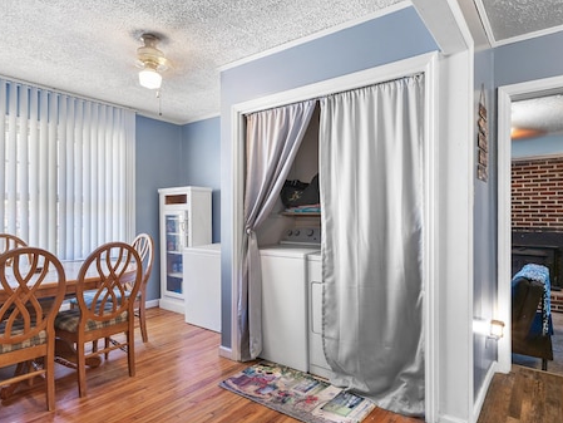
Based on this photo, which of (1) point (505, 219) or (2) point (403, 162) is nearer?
(2) point (403, 162)

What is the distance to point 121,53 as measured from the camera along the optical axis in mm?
2966

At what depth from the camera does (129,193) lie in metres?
4.46

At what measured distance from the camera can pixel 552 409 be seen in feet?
6.66

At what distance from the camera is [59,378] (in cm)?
268

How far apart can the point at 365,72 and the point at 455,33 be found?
62cm

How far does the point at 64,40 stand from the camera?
277 cm

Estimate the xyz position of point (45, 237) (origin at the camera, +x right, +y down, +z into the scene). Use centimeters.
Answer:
(-236, 27, 374)

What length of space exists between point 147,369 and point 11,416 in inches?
32.3

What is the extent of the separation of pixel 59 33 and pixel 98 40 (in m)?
0.24

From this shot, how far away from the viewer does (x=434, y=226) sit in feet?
6.19

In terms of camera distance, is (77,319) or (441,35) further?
(77,319)

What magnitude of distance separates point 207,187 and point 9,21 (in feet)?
8.32

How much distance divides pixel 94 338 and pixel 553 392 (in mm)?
3111

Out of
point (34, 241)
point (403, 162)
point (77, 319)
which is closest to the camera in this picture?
point (403, 162)

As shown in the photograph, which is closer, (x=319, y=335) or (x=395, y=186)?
(x=395, y=186)

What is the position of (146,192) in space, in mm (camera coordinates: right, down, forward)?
(-1738, -241, 4733)

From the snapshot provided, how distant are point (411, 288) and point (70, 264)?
9.54 feet

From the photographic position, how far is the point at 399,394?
2.04 metres

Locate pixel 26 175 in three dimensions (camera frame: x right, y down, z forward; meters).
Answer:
(-2.47, -0.35, 3.64)

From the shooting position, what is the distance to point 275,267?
2.78 metres

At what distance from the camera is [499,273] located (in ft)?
8.38

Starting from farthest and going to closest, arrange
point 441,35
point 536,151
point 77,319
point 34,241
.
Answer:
point 536,151 > point 34,241 > point 77,319 > point 441,35
